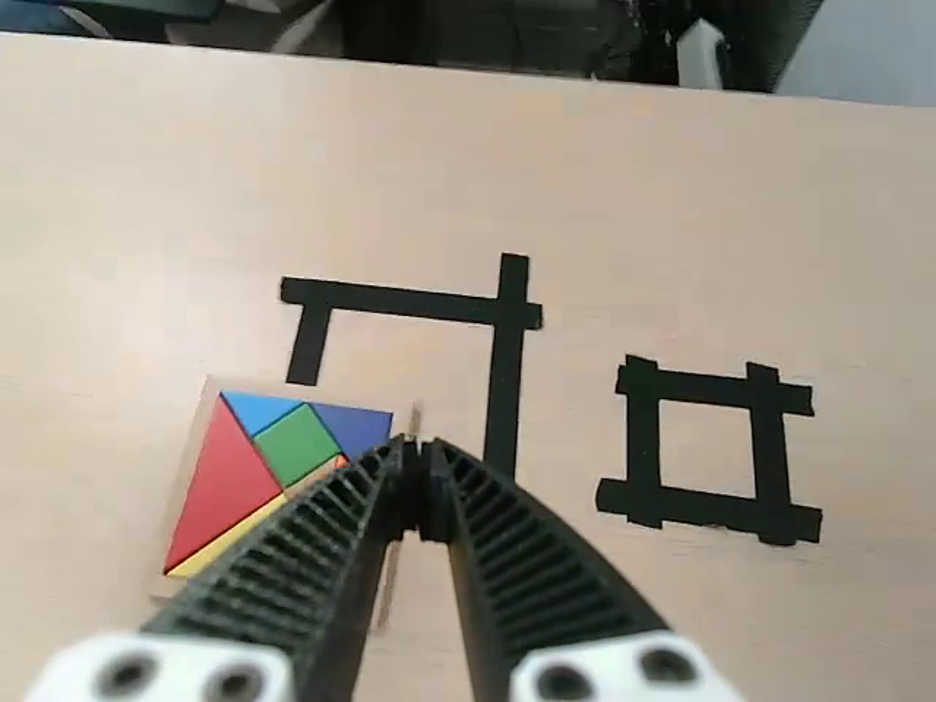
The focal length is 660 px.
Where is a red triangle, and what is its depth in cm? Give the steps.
Location: (231, 483)
Edges: (190, 484), (259, 506)
Span in the image = √((259 − 190)² + (506 − 484)²) = 72 px
Physical span ≈ 4.0 cm
Depth = focal length × physical span / span in the image = 660 × 4.0 / 72 = 36.7 cm
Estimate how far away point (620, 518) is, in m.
0.348
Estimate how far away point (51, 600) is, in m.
0.340
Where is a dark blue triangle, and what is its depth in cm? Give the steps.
Location: (359, 430)
Edges: (346, 455), (352, 408)
Span in the image = √((352 − 346)² + (455 − 408)²) = 47 px
Physical span ≈ 2.6 cm
Depth = focal length × physical span / span in the image = 660 × 2.6 / 47 = 36.5 cm
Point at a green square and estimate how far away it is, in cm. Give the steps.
Location: (297, 445)
Edges: (268, 463), (323, 427)
Span in the image = √((323 − 268)² + (463 − 427)²) = 66 px
Physical span ≈ 3.5 cm
Depth = focal length × physical span / span in the image = 660 × 3.5 / 66 = 35.0 cm
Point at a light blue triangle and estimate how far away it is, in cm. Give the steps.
Location: (255, 410)
Edges: (256, 432), (262, 395)
Span in the image = √((262 − 256)² + (432 − 395)²) = 37 px
Physical span ≈ 2.1 cm
Depth = focal length × physical span / span in the image = 660 × 2.1 / 37 = 37.5 cm
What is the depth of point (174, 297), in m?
0.410
